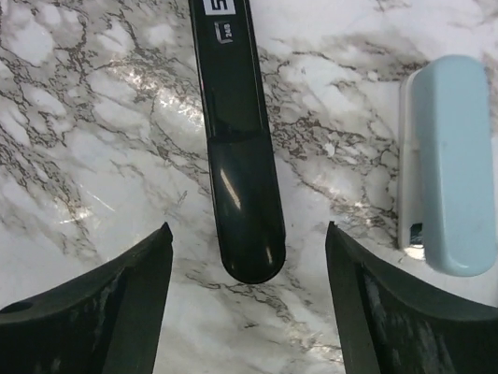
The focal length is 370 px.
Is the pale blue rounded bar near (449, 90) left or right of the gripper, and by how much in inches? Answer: right by 3.7
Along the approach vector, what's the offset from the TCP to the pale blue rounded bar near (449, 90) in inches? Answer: 2.4
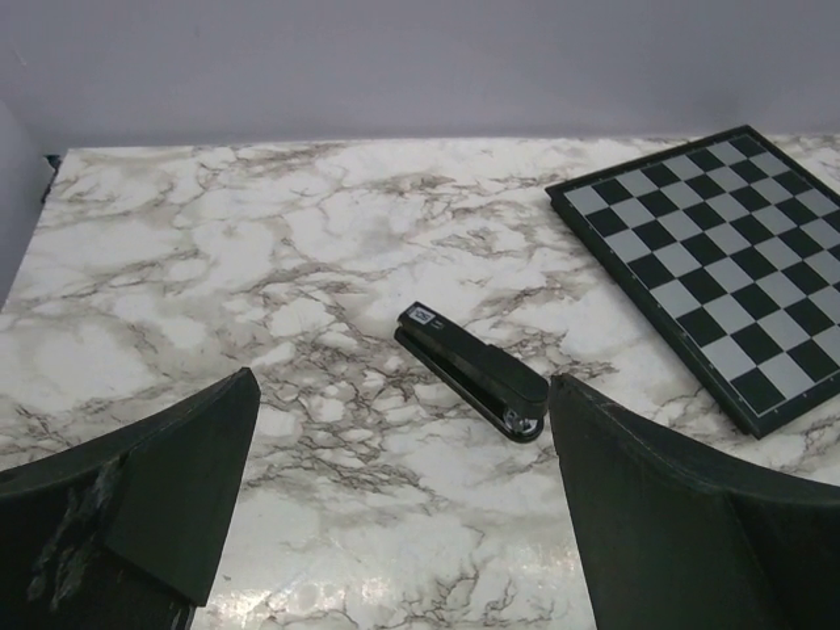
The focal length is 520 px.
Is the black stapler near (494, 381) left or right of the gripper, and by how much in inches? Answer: right by 2.4
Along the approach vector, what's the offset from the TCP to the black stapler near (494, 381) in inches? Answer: 5.3
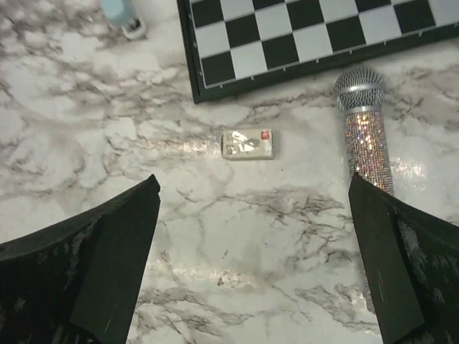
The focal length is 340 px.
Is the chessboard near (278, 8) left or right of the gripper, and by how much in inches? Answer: right by 0.8
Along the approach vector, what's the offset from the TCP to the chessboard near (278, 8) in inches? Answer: 10.6
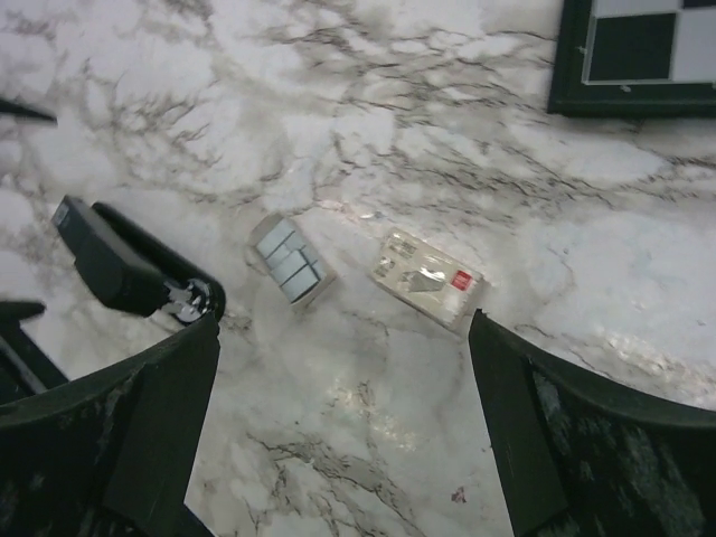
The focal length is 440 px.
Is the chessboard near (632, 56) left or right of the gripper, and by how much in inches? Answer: right by 5.3
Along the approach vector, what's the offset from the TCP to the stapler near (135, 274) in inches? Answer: 2.7
